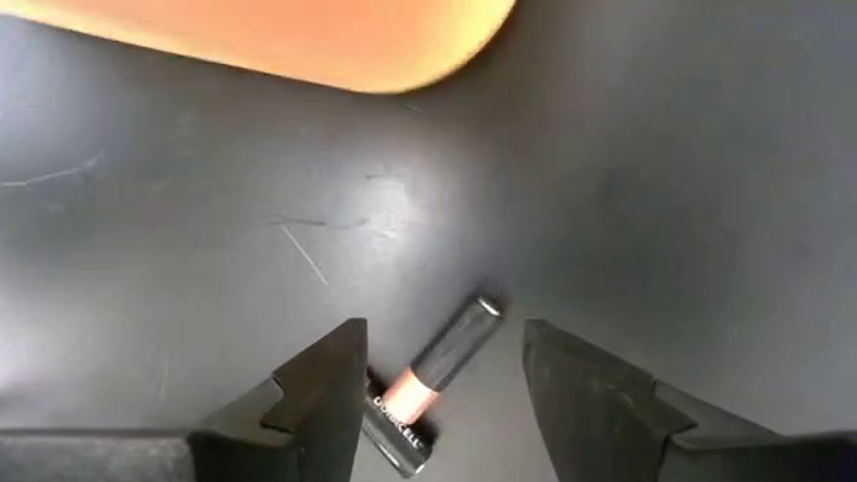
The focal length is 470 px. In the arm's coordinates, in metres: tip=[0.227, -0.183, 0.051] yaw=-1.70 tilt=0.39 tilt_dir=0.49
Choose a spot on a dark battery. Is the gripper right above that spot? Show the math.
Dark battery: at (438, 375)
Spot straight below the gripper: (465, 314)
Gap right in the image ~ -0.009 m
Gap up in the image ~ -0.021 m
Image right, in the arm's axes = (cos(yaw), sin(yaw)) = (cos(-1.70), sin(-1.70)) = (-0.129, -0.992)
Image up, in the arm's axes = (-sin(yaw), cos(yaw)) = (0.992, -0.129)
Move = gap right * image right + gap up * image up = -0.009 * (-0.129, -0.992) + (-0.021) * (0.992, -0.129) = (-0.020, 0.012) m
Target = tip + move = (0.227, -0.183) + (-0.020, 0.012) = (0.207, -0.171) m
Length of the move = sqrt((-0.020)**2 + 0.012**2) = 0.023 m
Lined up (within 0.02 m)? 0.023 >= 0.02, so no
